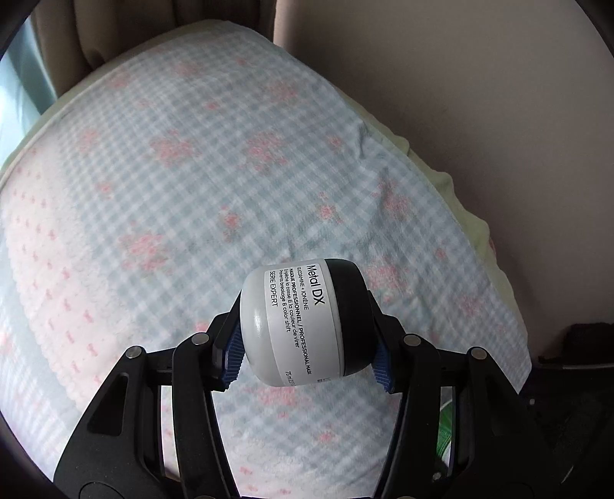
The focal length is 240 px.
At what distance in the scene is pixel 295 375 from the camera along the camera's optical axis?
86mm

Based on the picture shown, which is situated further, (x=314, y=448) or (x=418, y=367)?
(x=314, y=448)

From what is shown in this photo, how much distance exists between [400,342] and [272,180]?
0.27 meters

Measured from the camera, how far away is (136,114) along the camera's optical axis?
0.913 ft

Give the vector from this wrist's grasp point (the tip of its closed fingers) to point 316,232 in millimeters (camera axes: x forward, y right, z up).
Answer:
(151, 15, 52)

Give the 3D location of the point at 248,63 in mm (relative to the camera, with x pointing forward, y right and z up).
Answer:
(385, -124, 401)

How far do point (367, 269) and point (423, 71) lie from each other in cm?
62.2

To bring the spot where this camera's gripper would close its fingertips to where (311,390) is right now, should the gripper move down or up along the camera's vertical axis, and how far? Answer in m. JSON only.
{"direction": "down", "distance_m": 0.114}

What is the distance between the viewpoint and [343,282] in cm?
9.6

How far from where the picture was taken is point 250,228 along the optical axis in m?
0.27

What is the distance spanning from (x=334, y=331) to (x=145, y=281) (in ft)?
0.77

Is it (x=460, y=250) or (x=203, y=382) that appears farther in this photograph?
(x=460, y=250)

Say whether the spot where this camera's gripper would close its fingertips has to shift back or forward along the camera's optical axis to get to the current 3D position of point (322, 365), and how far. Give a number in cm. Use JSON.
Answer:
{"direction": "back", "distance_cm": 4.4}

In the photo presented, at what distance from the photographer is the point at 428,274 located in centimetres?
28.2

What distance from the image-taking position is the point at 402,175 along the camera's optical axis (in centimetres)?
34.6

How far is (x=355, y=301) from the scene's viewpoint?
0.300ft

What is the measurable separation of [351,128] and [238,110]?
7.76 inches

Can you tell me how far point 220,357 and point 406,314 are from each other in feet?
0.76

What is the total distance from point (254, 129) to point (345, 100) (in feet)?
0.68

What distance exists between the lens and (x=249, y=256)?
25.9 centimetres

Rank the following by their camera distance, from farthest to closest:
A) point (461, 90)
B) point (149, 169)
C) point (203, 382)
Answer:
point (461, 90)
point (149, 169)
point (203, 382)

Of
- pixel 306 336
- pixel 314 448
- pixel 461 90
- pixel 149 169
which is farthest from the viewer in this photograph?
pixel 461 90

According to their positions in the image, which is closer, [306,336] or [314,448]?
[306,336]

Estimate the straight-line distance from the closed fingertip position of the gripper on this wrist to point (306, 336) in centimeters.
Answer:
4.6

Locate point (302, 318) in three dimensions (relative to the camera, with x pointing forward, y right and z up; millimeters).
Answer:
(86, -1, -27)

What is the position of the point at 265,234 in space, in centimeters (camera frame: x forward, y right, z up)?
(27.2, -4.6, 1.4)

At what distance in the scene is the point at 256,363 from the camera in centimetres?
8.6
